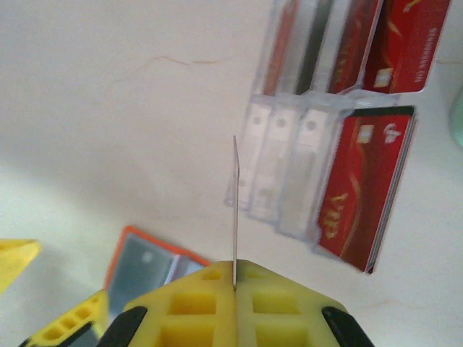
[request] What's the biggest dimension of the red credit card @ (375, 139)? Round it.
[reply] 9 centimeters
